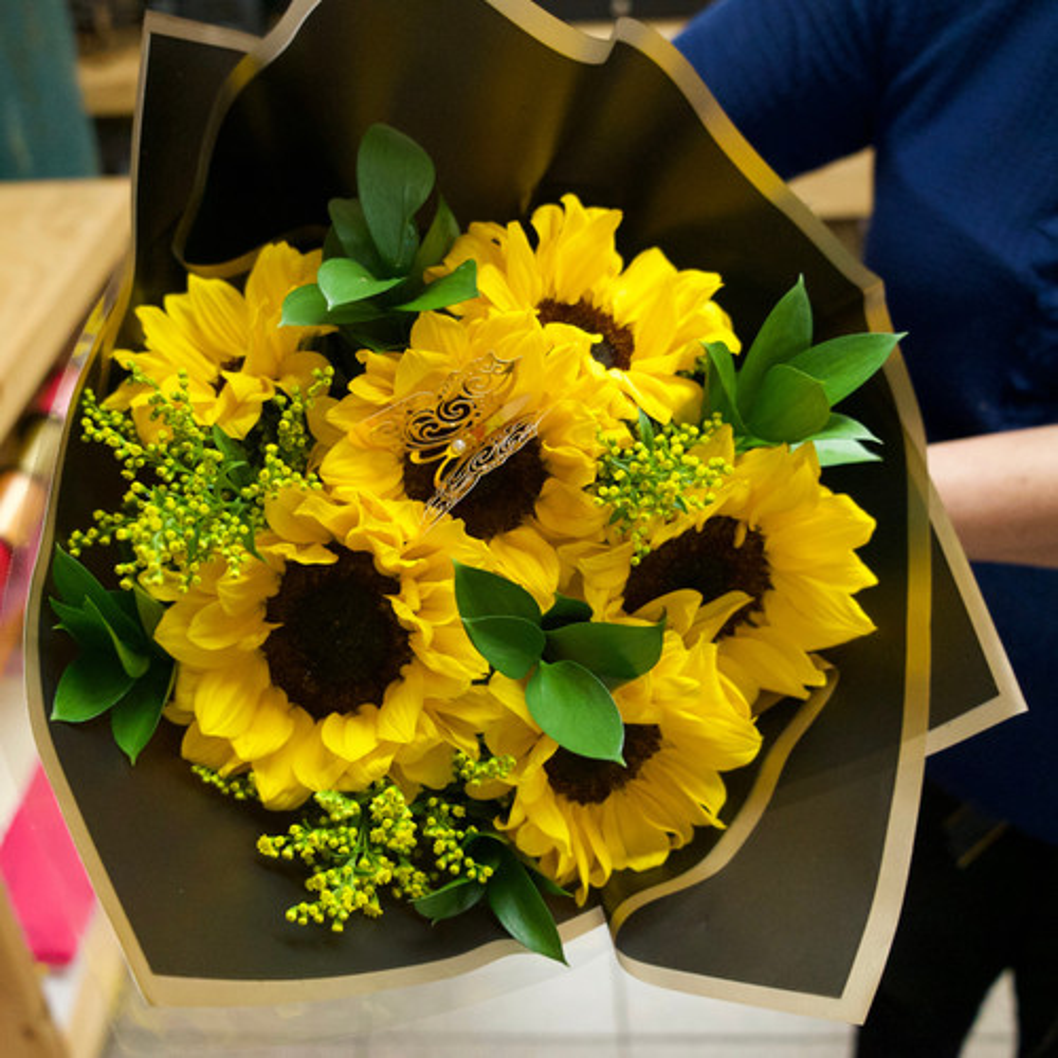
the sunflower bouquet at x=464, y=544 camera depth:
0.63m
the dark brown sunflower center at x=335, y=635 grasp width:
0.05m
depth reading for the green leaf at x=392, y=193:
0.66m
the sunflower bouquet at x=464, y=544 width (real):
0.32m
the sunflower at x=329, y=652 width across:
0.14m
